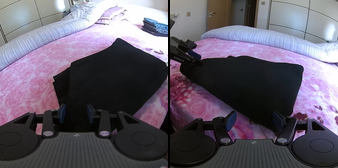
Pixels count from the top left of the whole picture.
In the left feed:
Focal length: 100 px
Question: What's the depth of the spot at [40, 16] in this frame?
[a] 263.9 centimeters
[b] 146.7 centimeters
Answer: b

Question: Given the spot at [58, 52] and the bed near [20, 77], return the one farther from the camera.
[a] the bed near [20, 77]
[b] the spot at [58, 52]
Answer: b

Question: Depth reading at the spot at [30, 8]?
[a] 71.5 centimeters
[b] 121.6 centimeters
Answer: b

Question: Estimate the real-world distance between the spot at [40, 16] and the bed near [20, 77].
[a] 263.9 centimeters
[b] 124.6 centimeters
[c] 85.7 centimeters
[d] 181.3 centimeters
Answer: d

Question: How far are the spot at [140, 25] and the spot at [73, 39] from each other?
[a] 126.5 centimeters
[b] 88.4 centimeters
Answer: b

